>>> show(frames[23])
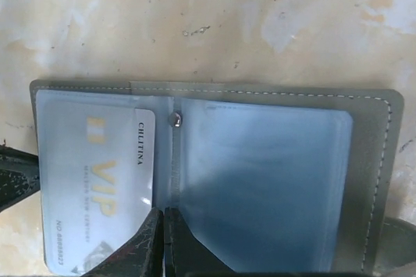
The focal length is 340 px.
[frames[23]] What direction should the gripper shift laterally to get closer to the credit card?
Left

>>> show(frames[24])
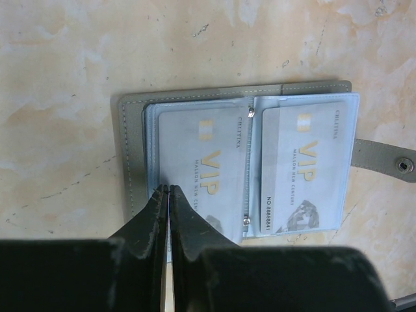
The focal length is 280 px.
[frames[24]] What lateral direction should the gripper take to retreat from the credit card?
Left

